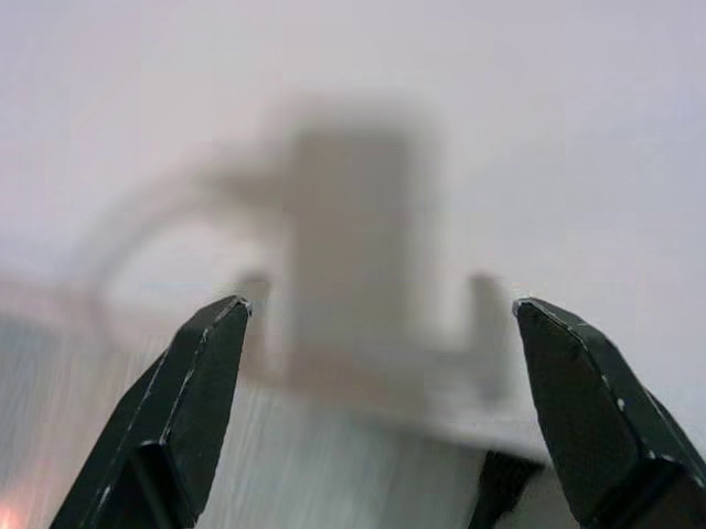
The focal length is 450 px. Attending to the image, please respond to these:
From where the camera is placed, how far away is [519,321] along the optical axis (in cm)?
14.0

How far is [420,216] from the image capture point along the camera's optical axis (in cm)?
15.0

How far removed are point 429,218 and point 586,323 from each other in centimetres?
6.2

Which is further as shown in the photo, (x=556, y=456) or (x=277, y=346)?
(x=277, y=346)

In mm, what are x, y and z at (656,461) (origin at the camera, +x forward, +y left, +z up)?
(65, -43, -29)

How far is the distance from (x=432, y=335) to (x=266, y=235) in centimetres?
6.5

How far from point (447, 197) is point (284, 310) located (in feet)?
0.219

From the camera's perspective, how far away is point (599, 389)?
0.075 meters

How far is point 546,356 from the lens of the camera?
105 mm

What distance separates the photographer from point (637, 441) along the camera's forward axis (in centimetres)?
6.7

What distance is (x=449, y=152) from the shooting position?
15.1 centimetres

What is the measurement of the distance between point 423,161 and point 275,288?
66mm

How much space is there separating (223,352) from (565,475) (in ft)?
0.237

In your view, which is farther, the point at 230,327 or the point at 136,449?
the point at 230,327

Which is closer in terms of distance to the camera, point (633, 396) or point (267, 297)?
point (633, 396)

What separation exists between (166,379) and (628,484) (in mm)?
76

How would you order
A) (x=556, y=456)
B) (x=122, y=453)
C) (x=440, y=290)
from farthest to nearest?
1. (x=440, y=290)
2. (x=556, y=456)
3. (x=122, y=453)

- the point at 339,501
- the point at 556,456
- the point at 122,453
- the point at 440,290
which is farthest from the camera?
the point at 339,501

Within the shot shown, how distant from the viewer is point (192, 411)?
0.074m

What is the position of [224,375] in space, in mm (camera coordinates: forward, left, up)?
(91, 27, -22)

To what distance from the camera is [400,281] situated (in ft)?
0.491

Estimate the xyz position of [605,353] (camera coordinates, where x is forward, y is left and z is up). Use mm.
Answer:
(83, -45, -16)

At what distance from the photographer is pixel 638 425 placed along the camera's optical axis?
0.067 m
